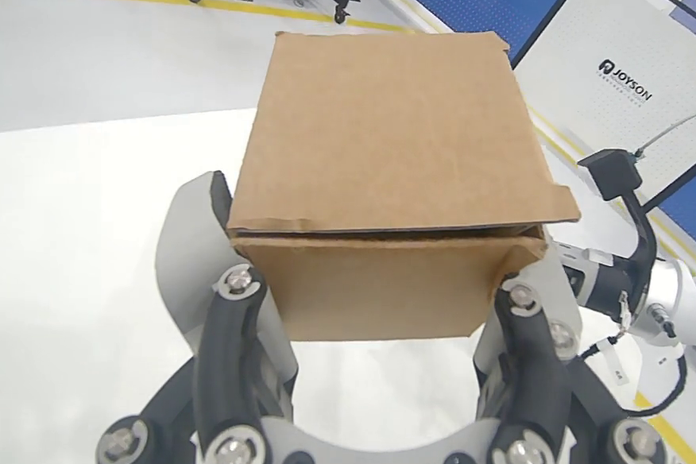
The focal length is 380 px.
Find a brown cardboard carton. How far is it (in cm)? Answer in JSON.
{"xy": [393, 186], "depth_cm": 9.6}
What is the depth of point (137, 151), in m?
0.361
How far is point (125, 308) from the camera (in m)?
0.272
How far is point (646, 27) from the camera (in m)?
2.318
